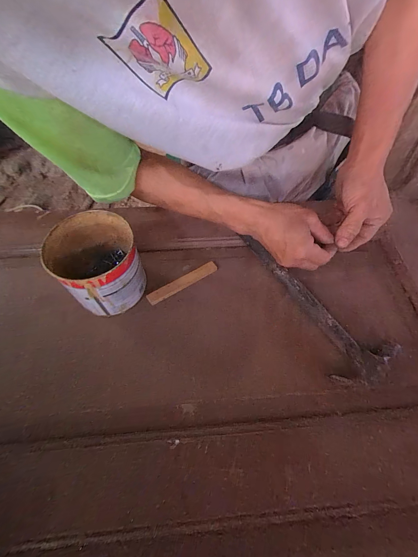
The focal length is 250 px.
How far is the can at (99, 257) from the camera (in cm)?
34.4
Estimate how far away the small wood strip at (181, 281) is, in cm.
39.1
